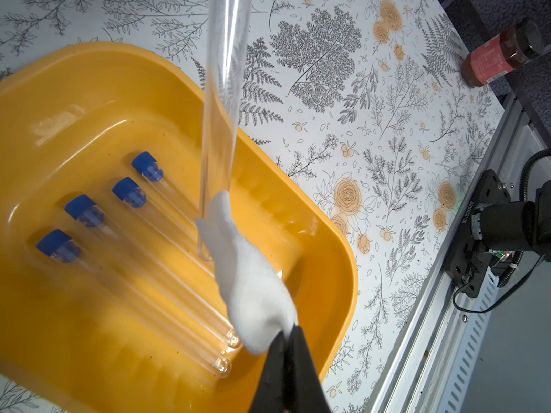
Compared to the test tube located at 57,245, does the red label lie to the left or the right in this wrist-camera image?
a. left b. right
b
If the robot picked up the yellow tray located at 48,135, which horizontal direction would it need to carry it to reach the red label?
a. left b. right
b
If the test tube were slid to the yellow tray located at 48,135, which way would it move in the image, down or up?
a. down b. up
b
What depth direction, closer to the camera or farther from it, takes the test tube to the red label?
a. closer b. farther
b
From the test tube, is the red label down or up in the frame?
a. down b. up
b
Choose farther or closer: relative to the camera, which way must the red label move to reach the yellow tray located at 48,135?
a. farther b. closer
b
